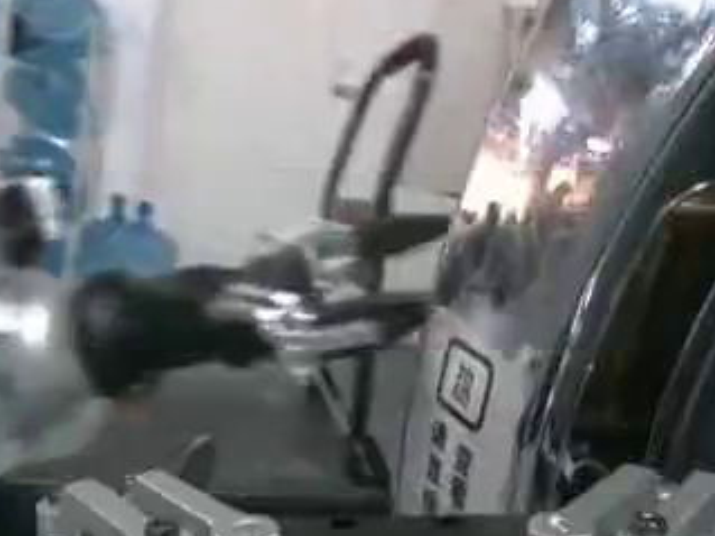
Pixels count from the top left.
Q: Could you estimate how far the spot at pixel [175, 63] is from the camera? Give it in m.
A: 3.11 m
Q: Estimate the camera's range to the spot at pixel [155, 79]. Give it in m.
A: 3.11 m
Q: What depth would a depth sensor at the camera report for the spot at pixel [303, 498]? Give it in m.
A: 1.05 m
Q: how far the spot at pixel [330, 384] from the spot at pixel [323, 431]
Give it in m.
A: 0.20 m
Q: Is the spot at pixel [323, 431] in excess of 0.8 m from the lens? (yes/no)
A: yes
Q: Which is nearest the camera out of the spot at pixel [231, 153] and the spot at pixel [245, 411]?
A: the spot at pixel [245, 411]
